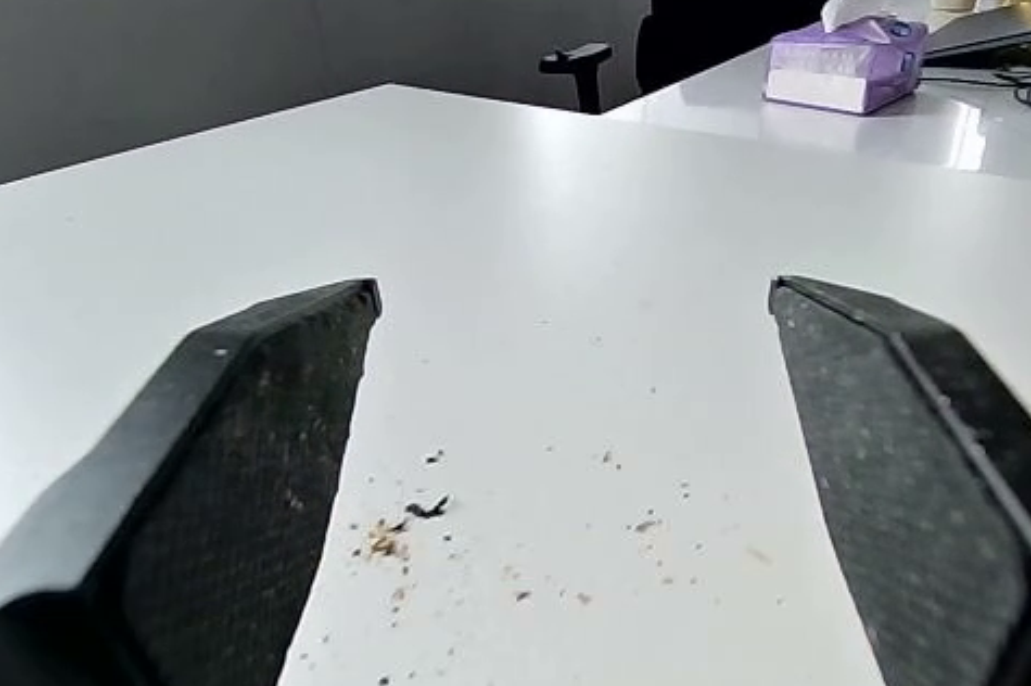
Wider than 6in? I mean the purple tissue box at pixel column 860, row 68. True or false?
false
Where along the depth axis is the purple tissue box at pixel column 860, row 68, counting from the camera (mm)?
547mm
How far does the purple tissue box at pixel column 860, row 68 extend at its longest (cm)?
12.9cm
